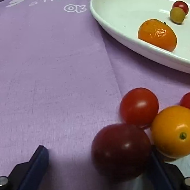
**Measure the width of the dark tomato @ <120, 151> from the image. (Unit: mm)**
35 millimetres

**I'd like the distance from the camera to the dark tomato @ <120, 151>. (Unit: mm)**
91 millimetres

